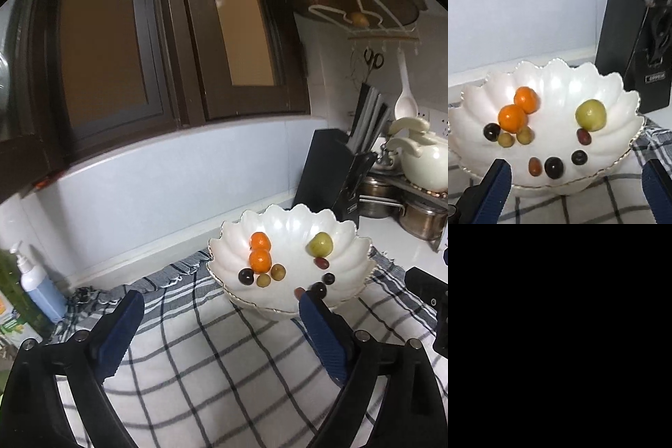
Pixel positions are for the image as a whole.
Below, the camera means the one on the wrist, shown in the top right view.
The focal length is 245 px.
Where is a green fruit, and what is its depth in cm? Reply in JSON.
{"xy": [591, 116], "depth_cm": 35.7}
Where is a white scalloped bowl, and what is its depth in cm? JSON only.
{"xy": [612, 93], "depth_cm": 39.5}
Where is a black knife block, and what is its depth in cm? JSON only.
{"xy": [638, 45], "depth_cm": 35.5}
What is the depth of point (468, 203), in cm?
7.6
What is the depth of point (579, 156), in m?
0.32
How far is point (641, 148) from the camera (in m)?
0.35
